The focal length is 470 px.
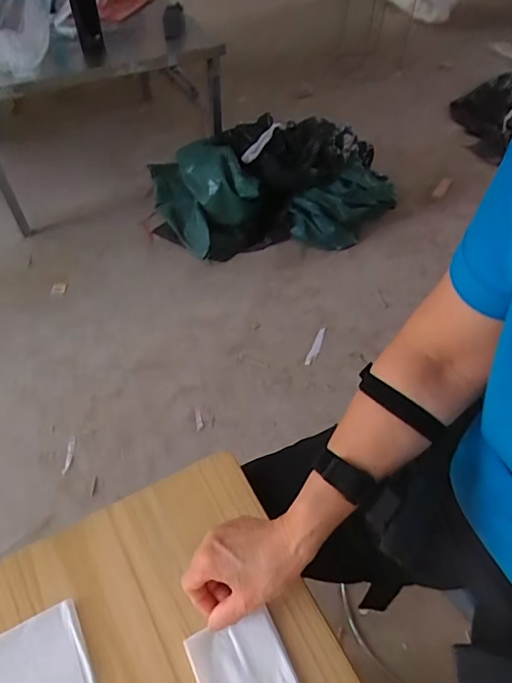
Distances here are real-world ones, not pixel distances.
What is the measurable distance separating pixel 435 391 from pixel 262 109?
169.0cm

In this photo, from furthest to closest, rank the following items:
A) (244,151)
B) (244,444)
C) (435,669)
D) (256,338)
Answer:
(244,151)
(256,338)
(244,444)
(435,669)

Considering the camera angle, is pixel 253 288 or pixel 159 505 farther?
pixel 253 288

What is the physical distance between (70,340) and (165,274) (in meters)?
0.307

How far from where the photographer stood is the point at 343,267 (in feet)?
4.529

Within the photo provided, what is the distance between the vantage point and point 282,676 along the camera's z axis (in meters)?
0.402

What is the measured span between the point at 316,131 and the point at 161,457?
1.002m

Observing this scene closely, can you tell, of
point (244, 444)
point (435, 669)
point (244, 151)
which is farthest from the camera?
point (244, 151)

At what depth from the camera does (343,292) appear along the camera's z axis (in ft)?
4.333

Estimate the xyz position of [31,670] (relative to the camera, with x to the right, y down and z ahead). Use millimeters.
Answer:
(-190, 278, 400)

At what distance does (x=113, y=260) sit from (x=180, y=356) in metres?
0.353

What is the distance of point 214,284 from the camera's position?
1.291 m

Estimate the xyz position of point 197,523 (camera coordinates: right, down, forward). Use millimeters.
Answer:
(-59, 183, 477)

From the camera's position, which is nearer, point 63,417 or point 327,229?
point 63,417

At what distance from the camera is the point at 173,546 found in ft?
1.516

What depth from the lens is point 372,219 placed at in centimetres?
144.2

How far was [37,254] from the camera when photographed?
4.841 feet

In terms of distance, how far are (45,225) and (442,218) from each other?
4.024 feet

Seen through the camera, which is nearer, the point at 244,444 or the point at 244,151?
the point at 244,444

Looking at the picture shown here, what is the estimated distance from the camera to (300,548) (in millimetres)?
379

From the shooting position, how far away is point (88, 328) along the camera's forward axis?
118.8 centimetres

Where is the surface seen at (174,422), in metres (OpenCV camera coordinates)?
(-0.183, 0.182, 1.066)

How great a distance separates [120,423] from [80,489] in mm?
168
